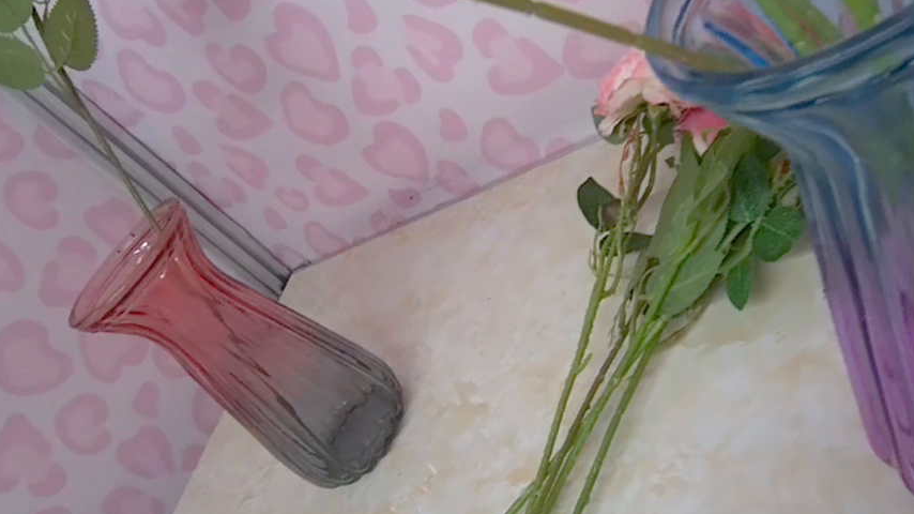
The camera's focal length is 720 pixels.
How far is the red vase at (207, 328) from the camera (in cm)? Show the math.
Physical span ≈ 22.8 cm
Opposite edges: (110, 255), (379, 459)
Span in the image = √((379 - 110)² + (459 - 255)²) = 338 px
Distance from the camera = focal length × physical span / span in the image = 720 × 22.8 / 338 = 48.6 cm
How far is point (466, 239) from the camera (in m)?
0.664
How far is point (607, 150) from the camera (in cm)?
60.1
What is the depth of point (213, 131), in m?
0.779
